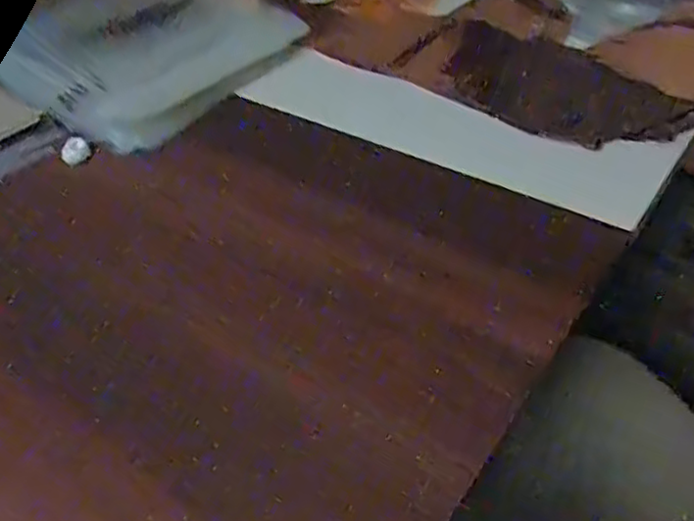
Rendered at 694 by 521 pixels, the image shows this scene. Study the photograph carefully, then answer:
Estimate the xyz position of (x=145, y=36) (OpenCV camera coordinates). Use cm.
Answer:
(-23.2, -25.8, 76.4)

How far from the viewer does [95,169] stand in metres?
0.505

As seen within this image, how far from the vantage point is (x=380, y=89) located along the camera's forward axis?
0.608 metres

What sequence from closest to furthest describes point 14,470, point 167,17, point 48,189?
point 14,470
point 48,189
point 167,17

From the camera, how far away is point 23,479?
1.050 ft

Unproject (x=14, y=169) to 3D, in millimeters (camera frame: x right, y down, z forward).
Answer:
(-257, -70, 512)

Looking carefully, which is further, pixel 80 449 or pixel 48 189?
pixel 48 189

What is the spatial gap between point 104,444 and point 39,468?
0.031 m

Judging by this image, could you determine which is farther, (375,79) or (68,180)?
(375,79)

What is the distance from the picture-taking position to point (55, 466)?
32.6 cm

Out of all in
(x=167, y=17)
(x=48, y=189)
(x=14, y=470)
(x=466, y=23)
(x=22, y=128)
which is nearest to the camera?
(x=14, y=470)

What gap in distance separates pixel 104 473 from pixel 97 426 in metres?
0.026

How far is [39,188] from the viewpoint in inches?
19.48

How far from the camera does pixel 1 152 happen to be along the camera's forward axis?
20.79 inches

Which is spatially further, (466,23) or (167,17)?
(167,17)

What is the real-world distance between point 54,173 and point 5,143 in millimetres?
67

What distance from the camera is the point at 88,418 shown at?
0.346 metres

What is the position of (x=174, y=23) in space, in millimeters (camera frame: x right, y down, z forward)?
(-193, -266, 745)

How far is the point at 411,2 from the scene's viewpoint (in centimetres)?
68.8

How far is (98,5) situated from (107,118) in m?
0.298

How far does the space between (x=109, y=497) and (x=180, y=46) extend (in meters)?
0.574

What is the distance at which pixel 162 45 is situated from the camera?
2.520 feet

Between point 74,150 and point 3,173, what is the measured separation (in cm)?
5.6
